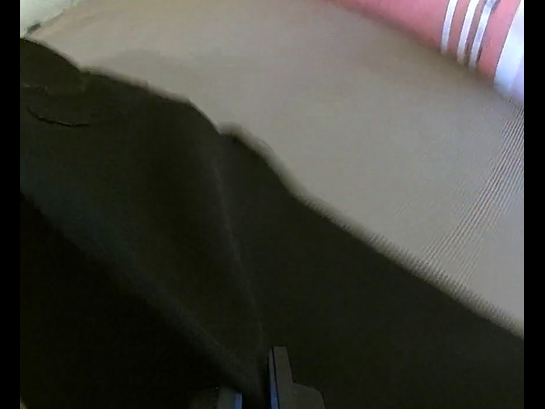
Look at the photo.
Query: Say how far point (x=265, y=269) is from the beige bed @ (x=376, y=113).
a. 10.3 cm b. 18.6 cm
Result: b
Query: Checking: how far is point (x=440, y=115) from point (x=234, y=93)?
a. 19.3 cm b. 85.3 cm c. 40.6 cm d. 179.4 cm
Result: a
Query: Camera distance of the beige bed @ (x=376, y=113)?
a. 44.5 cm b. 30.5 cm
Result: b
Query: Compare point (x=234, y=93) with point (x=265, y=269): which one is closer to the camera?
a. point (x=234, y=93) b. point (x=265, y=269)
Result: b
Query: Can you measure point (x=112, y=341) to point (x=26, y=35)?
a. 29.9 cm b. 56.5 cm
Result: b
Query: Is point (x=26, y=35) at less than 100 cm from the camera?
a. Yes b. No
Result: a
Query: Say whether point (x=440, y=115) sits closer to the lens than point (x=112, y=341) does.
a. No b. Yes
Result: a
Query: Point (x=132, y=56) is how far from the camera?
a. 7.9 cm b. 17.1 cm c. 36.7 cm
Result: c
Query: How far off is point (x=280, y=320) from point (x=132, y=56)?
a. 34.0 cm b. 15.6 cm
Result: a
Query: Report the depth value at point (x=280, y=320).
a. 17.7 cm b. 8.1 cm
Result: a
